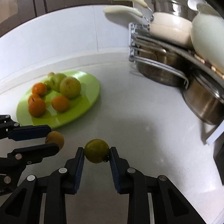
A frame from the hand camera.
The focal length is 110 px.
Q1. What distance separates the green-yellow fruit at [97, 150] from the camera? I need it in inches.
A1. 4.2 in

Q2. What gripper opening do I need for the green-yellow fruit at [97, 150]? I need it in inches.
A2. 1.1 in

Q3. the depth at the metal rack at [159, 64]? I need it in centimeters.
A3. 20.6 cm

